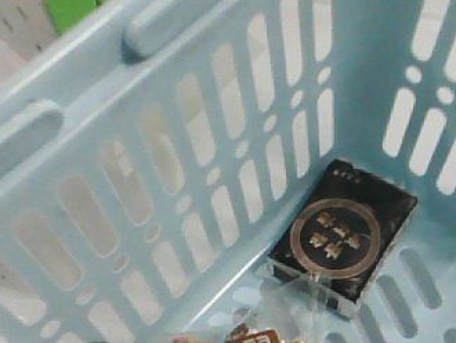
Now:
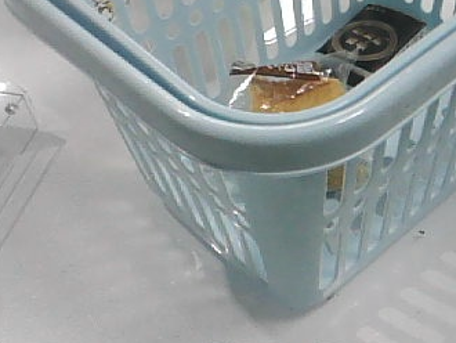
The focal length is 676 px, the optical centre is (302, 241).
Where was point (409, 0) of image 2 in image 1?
[392, 154]
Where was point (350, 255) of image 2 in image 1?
out of view
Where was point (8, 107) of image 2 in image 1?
out of view
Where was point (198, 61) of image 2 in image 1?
[96, 335]
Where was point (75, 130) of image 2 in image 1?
out of view
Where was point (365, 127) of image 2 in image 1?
out of view
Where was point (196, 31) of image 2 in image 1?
[89, 307]
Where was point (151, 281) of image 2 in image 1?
out of view
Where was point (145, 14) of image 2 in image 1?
out of view
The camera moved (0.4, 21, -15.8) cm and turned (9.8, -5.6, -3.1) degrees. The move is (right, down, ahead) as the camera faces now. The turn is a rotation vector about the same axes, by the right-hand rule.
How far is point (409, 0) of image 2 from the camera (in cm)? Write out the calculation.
Same point in image 1: (392, 154)
Lens distortion: small
Corrected for the turn = (392, 154) rotated by (-9.8, 5.6, 3.1) degrees = (461, 276)
Shift in y = 276 - 0 = 276 px
Pixels from centre = 276 - 241 = 35 px
Depth = (focal length * move down - pixels from centre * move ahead) / shift = (676 * 21 - 35 * (-15.8)) / 276 = (14196 - (-553)) / 276 = 14749 / 276 = 53.4 cm
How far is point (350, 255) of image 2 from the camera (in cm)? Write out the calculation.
Same point in image 1: out of view, so can't triangulate
Depth: about 38.8 cm
